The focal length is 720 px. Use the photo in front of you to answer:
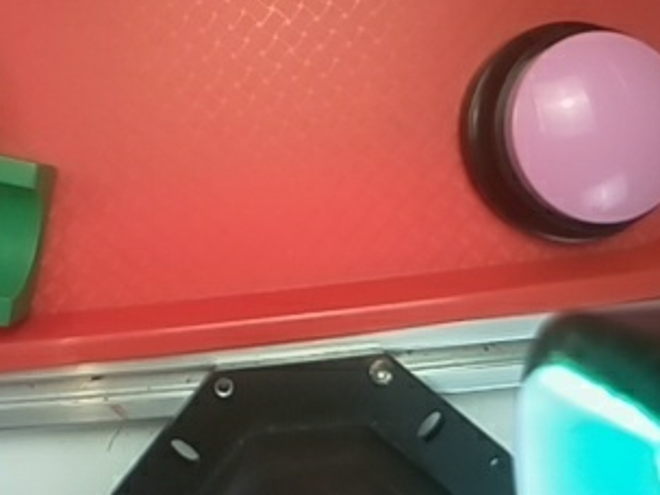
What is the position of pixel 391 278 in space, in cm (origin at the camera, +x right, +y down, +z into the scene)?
(2.7, 1.4, 31.9)

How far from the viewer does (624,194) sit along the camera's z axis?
29.0cm

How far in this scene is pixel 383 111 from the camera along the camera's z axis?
31.5 centimetres

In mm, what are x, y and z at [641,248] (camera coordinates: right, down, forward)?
(138, 1, 330)

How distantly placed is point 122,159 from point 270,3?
0.310 ft

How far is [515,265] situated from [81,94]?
8.05 inches

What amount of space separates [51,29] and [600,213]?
24.2 centimetres

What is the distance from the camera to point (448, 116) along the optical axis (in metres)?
0.318

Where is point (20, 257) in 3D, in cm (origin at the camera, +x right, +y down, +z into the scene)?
(-12.8, 0.5, 28.8)

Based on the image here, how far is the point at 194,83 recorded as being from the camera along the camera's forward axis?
0.304 metres

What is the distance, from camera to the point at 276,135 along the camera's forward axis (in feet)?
1.016

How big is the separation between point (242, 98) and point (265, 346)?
4.22 inches

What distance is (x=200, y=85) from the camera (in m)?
0.304

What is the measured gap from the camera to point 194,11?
0.991 feet

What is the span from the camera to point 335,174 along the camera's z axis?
31.4 centimetres

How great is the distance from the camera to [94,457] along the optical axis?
314mm

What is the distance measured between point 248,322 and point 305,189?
6.2 cm

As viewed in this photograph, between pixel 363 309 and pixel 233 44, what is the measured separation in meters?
0.127
